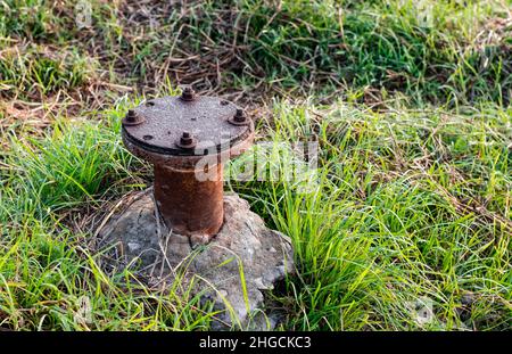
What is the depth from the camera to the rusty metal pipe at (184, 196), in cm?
237.1
